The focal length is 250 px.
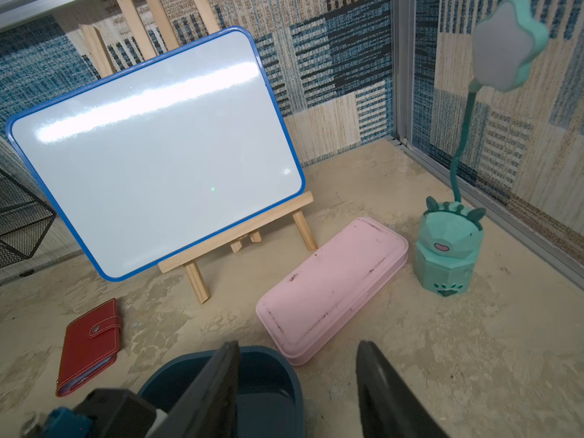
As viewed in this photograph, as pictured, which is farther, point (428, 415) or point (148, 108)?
point (148, 108)

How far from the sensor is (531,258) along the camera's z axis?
0.286 metres

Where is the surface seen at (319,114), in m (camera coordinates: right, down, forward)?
(0.063, -0.221, 0.553)

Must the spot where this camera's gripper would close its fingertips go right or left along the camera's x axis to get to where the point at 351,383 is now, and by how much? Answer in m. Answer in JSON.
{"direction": "right", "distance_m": 0.058}

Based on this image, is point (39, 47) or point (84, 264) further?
point (84, 264)

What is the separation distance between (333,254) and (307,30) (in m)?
0.402

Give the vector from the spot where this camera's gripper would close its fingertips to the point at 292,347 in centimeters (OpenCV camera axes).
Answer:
(-0.2, 7.7, 16.8)

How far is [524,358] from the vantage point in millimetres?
225

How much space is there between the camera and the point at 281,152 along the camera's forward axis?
33.7cm

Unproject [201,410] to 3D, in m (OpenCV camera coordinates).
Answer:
(-0.024, 0.047, 0.066)

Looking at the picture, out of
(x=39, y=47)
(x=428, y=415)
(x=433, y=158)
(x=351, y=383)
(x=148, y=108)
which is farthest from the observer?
(x=433, y=158)

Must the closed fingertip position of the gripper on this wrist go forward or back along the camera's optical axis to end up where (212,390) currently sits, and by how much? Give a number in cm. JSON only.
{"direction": "back", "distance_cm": 2.3}

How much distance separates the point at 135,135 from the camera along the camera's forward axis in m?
0.305

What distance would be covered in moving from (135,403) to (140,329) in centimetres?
28.5

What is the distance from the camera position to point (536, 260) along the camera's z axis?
284 millimetres

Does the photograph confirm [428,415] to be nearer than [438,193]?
Yes

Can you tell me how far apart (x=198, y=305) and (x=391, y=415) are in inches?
14.27

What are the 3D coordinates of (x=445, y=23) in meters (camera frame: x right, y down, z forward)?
(0.251, -0.297, 0.391)

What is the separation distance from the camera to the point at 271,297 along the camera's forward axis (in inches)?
12.36

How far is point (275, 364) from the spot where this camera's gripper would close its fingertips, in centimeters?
16.2

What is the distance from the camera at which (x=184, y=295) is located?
1.313ft

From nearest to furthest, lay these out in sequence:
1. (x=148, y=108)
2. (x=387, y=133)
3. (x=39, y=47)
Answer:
(x=148, y=108) → (x=39, y=47) → (x=387, y=133)

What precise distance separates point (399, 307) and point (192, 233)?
282mm

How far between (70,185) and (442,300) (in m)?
0.465

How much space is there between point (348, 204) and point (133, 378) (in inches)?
15.50

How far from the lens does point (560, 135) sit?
0.286 meters

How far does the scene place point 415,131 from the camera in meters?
0.569
